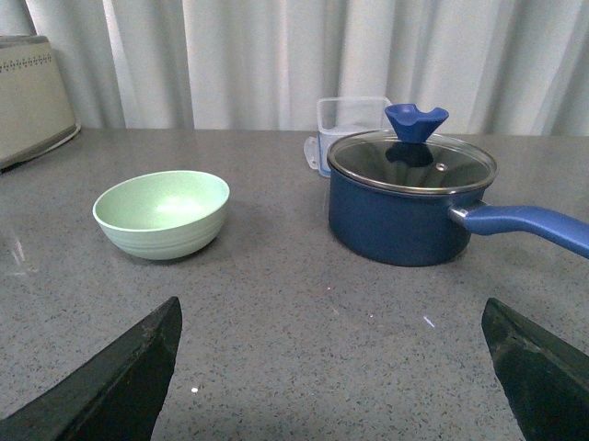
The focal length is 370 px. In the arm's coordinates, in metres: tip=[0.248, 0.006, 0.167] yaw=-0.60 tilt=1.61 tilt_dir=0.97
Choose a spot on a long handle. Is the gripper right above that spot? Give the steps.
Long handle: pixel (483, 220)
Spot straight below the gripper: below the image
Gap right in the image ≈ 0.141 m
Gap up in the image ≈ 0.185 m
Image right, in the arm's axes = (cos(yaw), sin(yaw)) = (cos(-0.60), sin(-0.60)) = (0.825, -0.565)
Image up, in the arm's axes = (-sin(yaw), cos(yaw)) = (0.565, 0.825)
Move = gap right · image right + gap up · image up = 0.141 · (0.825, -0.565) + 0.185 · (0.565, 0.825) = (0.221, 0.073) m
New position = tip + move = (0.248, 0.006) + (0.221, 0.073) = (0.469, 0.079) m
Length of the move = √(0.221² + 0.073²) = 0.233 m
Lined up (within 0.02 m)? 0.233 ≥ 0.02, so no
